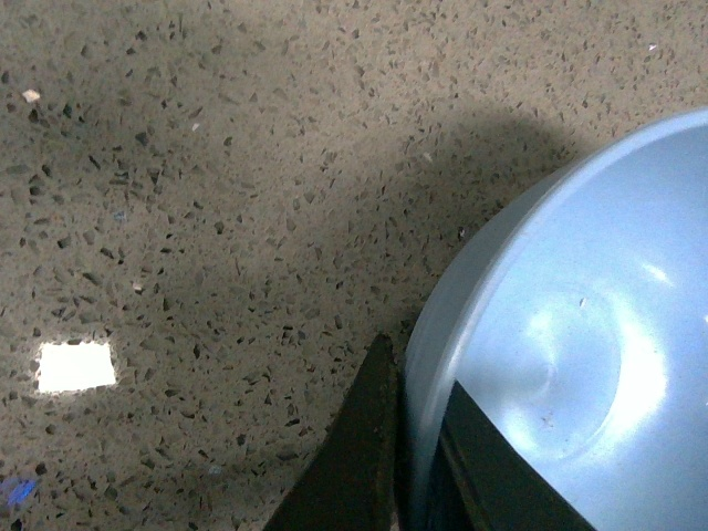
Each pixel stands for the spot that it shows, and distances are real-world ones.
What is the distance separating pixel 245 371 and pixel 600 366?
10.8 cm

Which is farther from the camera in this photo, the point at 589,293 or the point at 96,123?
the point at 589,293

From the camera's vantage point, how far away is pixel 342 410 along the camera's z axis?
7.4 centimetres

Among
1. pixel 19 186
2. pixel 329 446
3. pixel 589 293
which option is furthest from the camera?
pixel 589 293

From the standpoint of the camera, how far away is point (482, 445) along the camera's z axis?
6.8 cm

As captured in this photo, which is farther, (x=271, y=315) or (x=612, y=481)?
(x=612, y=481)

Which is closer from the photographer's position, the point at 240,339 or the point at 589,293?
the point at 240,339

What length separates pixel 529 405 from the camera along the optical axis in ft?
0.425

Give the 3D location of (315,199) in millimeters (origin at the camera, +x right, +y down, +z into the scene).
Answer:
(-10, -19, 114)

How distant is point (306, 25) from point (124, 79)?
0.047 metres

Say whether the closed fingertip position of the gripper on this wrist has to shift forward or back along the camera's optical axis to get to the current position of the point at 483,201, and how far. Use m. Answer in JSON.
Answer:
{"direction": "forward", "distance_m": 0.032}

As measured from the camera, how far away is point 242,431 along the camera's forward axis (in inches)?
4.23

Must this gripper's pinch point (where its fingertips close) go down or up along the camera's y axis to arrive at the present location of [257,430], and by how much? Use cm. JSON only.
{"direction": "down", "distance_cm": 2.1}

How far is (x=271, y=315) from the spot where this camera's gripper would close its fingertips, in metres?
0.033

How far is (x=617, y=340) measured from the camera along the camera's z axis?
139mm

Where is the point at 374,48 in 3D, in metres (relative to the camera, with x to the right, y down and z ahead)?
(0.006, -0.061, 0.119)

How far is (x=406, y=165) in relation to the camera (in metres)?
0.124

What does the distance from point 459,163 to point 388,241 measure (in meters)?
0.034

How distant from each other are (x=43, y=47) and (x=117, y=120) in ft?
0.064

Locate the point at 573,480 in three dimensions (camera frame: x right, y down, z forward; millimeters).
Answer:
(67, 64, 134)

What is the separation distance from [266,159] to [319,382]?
2.28 inches

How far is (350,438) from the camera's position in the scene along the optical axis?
0.068m

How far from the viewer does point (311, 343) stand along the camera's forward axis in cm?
11.4

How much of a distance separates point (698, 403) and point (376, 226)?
0.118 m

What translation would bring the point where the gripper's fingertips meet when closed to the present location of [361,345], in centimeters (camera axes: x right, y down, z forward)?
(-0.8, 0.1, 1.7)

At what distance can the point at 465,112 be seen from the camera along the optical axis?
0.431 ft

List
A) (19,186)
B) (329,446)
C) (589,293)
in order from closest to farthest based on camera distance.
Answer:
(329,446) < (19,186) < (589,293)
